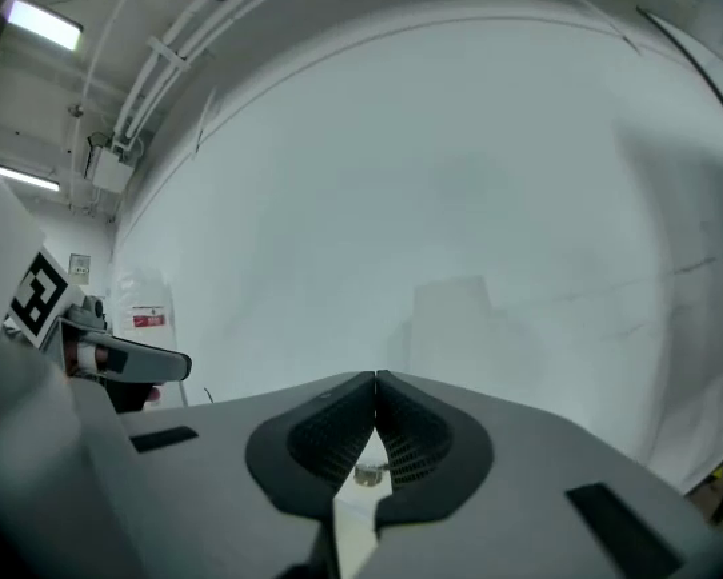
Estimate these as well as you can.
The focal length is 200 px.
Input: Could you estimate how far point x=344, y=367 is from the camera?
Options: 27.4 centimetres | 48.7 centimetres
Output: 48.7 centimetres
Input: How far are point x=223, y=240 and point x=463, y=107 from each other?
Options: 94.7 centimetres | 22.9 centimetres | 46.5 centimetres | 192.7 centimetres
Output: 94.7 centimetres
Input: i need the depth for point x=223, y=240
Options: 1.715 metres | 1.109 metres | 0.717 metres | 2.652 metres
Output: 0.717 metres
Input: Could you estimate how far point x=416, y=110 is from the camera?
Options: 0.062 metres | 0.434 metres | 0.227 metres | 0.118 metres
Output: 0.434 metres
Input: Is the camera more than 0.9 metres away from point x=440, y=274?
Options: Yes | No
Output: No
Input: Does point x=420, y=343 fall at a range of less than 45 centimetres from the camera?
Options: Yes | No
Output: Yes
